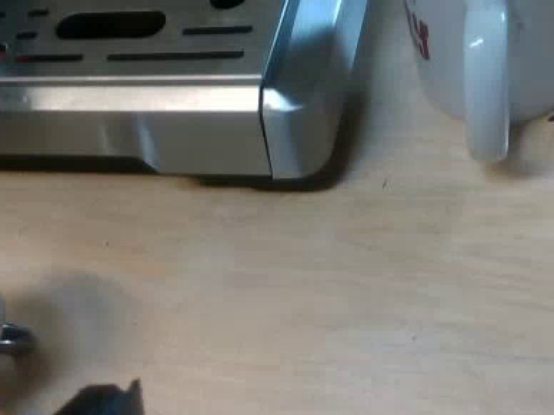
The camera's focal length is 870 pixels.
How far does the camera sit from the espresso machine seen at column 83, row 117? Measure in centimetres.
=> Estimated at 40.4 cm.
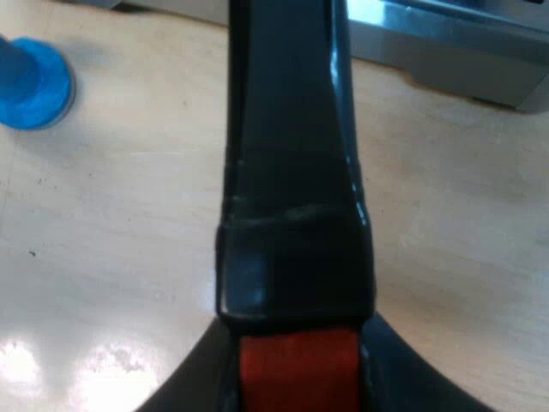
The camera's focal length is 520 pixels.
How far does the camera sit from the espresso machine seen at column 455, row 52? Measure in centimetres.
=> Estimated at 25.7 cm.
